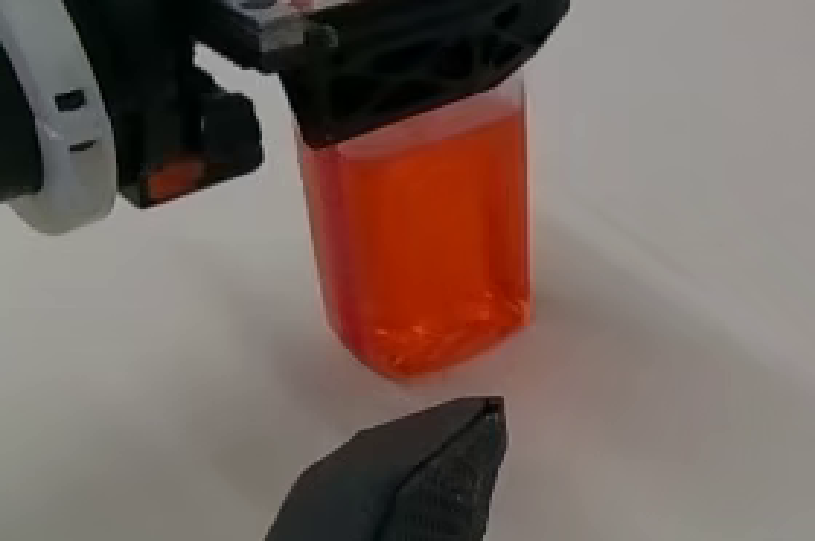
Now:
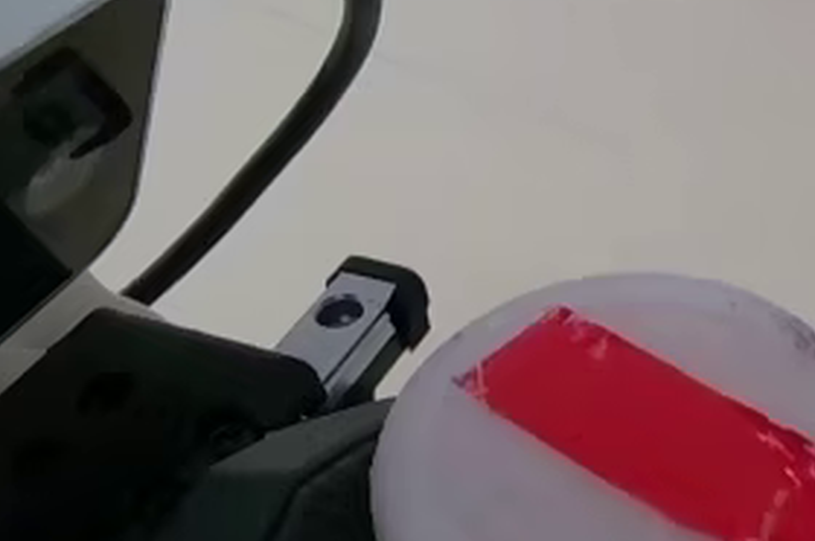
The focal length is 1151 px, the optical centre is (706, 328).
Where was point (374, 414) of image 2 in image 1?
on the gripper
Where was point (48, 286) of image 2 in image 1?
on the gripper
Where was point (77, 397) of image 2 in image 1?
moved
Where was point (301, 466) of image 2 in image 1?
on the gripper
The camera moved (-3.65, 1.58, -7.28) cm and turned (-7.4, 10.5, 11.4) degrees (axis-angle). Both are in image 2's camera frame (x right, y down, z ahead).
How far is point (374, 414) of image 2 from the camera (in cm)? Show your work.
In image 1: it moves with the camera, so can't triangulate
Estimated depth ≈ 9.6 cm
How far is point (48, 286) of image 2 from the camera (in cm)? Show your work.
In image 1: it moves with the camera, so can't triangulate
Estimated depth ≈ 11.6 cm
